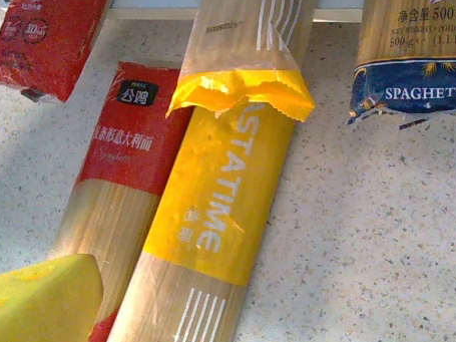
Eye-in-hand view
In this frame rotated by 180 degrees, is the blue-ended pack at [434, 53] to the right or left of the yellow spaghetti pack at [252, 28]?
A: right
B: left
B
If a tape measure were stretched from the yellow spaghetti pack at [252, 28] to the blue-ended pack at [434, 53], which way would it unroll in the image, right or left?
A: left
B: right
B
